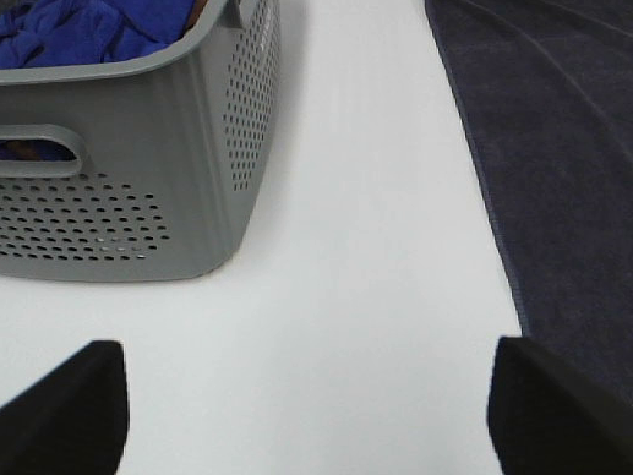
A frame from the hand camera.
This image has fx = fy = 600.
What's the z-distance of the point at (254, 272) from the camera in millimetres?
439 mm, roughly.

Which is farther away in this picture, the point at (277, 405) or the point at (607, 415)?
I'd go with the point at (277, 405).

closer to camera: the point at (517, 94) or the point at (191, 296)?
That's the point at (191, 296).

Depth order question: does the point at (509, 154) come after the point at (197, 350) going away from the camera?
Yes

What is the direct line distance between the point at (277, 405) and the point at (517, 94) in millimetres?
~355 mm

